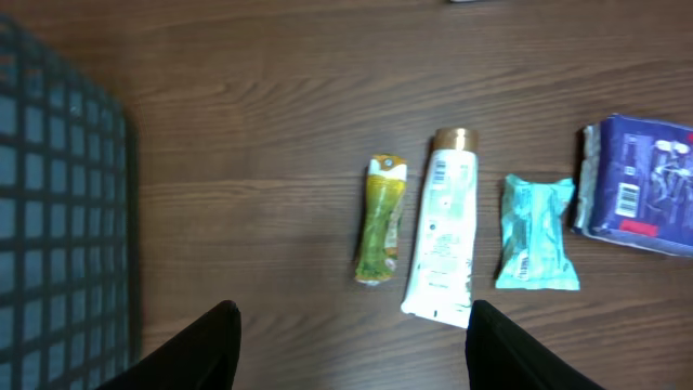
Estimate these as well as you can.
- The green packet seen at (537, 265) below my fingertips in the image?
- No.
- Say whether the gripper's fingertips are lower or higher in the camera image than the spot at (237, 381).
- The gripper's fingertips are higher in the camera image.
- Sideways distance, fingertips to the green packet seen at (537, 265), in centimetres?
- The side offset from the fingertips to the green packet seen at (537, 265) works out to 20.7 centimetres to the right.
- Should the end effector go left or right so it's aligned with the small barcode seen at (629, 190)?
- To reach the small barcode seen at (629, 190), the hand has to go right.
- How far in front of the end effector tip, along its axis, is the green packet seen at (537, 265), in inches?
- Looking down the gripper's axis, the fingertips are behind the green packet seen at (537, 265) by 9.4 inches.
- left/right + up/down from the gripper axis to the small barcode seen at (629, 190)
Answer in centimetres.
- Aligning the claw with the small barcode seen at (629, 190) in the gripper frame takes 28.8 centimetres to the right and 7.9 centimetres down.
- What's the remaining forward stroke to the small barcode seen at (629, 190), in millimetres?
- The approach-axis offset between the TCP and the small barcode seen at (629, 190) is 252 millimetres.
